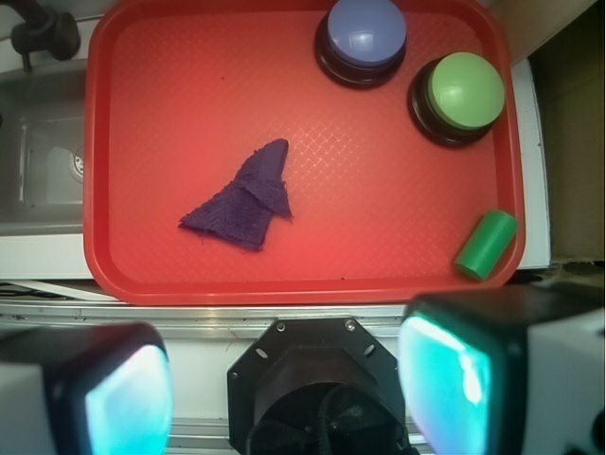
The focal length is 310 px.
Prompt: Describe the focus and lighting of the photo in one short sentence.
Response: The image is slightly hazy but mostly clear, with bright cyan glare near the bottom.

Prompt: dist the purple cloth near (243, 202) to the purple button near (362, 37) (m)? Answer in a sentence.
Response: They're about 0.183 metres apart.

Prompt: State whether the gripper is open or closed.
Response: The gripper is open, with its two fingers spread wide apart.

Prompt: Give me the range from the camera to the point at (377, 289). Answer in m. Tell me briefly.
Response: 0.280 metres or so.

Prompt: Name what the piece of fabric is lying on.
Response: A red tray

